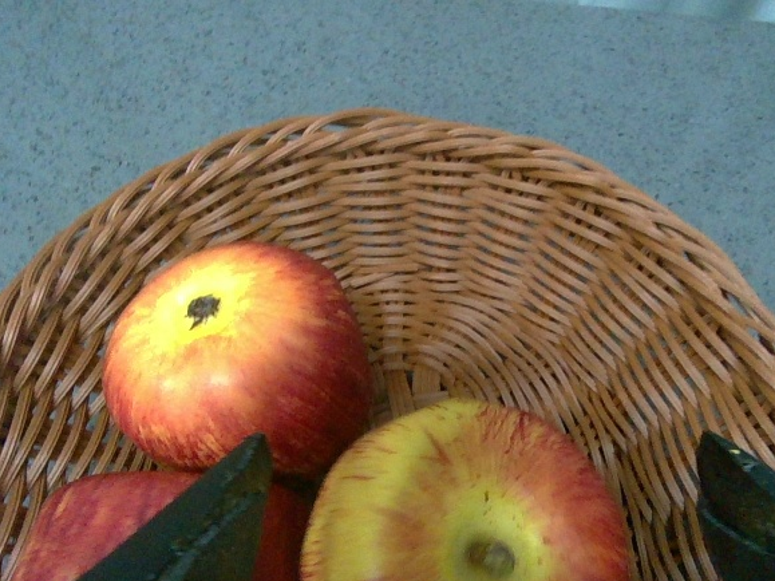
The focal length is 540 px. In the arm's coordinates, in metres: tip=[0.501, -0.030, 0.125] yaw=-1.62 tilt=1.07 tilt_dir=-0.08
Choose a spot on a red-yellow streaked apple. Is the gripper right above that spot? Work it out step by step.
Red-yellow streaked apple: at (467, 537)
Going straight down, the gripper lands at: (459, 472)
Offset right in the picture ≈ 0.002 m
Offset up in the picture ≈ -0.014 m
Picture right, in the arm's axes = (cos(yaw), sin(yaw)) = (cos(-1.62), sin(-1.62)) = (-0.049, -0.999)
Picture up, in the arm's axes = (-sin(yaw), cos(yaw)) = (0.999, -0.049)
Move = offset right × picture right + offset up × picture up = 0.002 × (-0.049, -0.999) + (-0.014) × (0.999, -0.049) = (-0.014, -0.001) m
Goal = tip + move = (0.501, -0.030) + (-0.014, -0.001) = (0.487, -0.031) m
Distance to move = √((-0.014)² + (-0.001)²) = 0.014 m
Lined up (within 0.02 m)? 0.014 < 0.02, so yes
